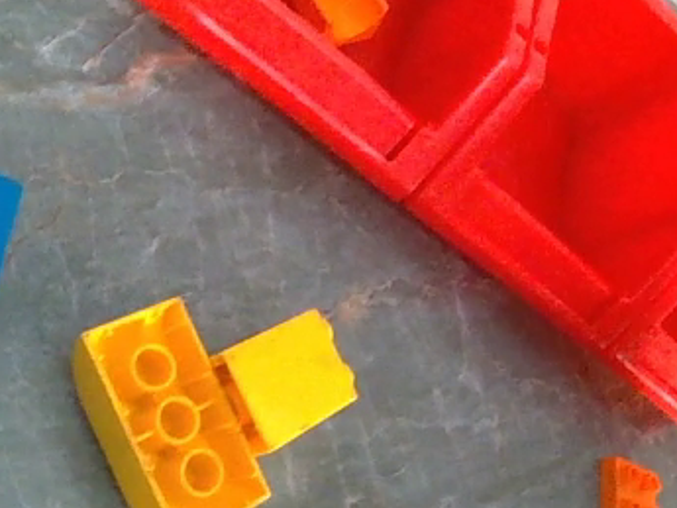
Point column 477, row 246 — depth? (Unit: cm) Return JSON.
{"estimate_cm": 30.6}
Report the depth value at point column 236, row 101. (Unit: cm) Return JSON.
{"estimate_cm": 29.5}
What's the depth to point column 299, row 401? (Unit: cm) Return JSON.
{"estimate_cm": 22.9}
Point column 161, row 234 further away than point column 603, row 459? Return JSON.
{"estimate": false}
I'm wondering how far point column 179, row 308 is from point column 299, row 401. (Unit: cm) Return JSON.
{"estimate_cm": 4.4}
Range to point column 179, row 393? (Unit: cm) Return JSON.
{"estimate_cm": 22.3}
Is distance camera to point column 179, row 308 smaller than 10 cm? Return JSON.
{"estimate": false}
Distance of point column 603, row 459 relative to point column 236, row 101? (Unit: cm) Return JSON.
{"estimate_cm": 23.7}
